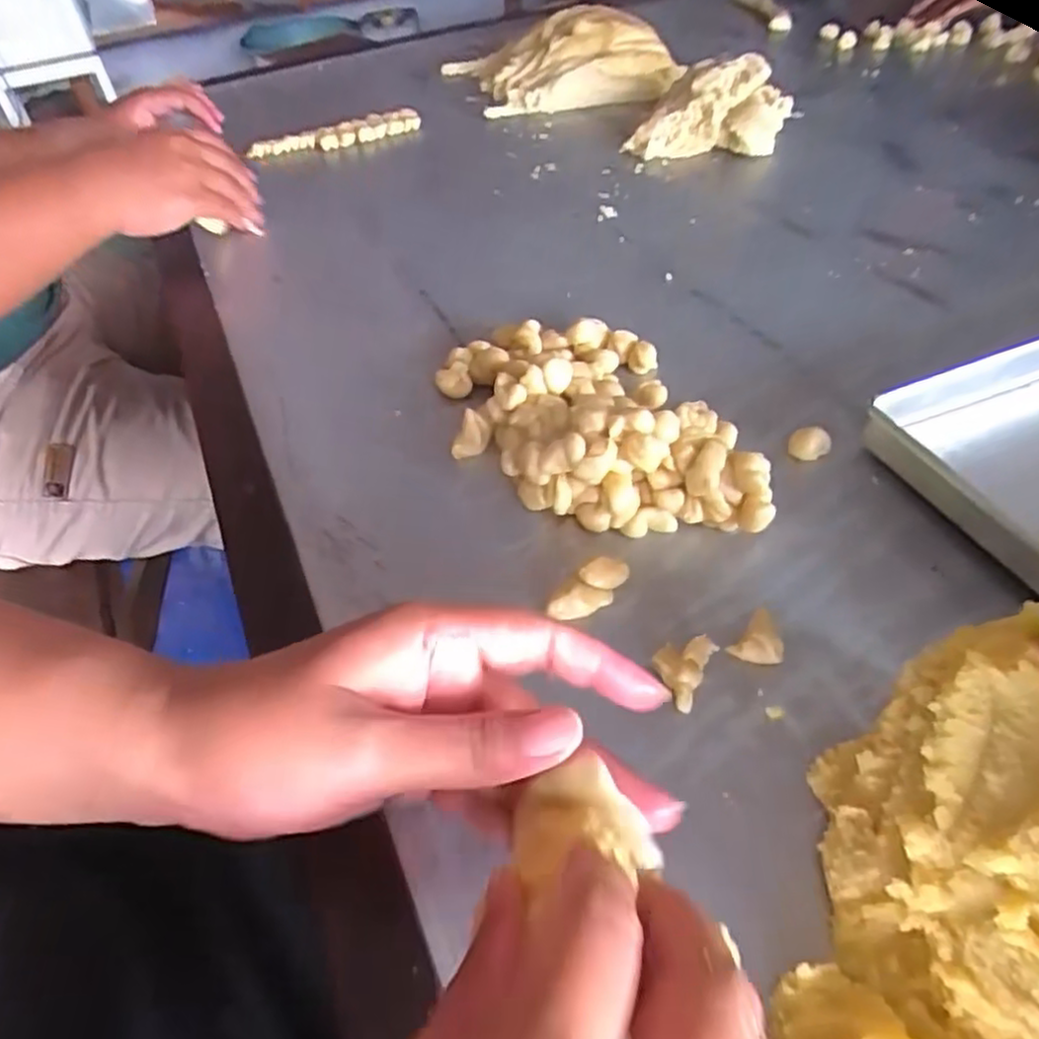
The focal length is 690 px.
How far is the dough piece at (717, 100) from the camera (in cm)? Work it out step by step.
Endpoints: (621, 149), (793, 99)
Physical size ≈ 17.9 cm
Size in pixels = sqrt((793 - 621)^2 + (149 - 99)^2) = 179 px
Distance from the camera = focal length * physical size / size in pixels = 690 * 17.9 / 179 = 69.0 cm
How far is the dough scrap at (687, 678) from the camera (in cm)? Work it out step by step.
Endpoints: (707, 636), (675, 708)
Physical size ≈ 3.5 cm
Size in pixels = sqrt((707 - 675)^2 + (708 - 636)^2) = 79 px
Distance from the camera = focal length * physical size / size in pixels = 690 * 3.5 / 79 = 30.6 cm
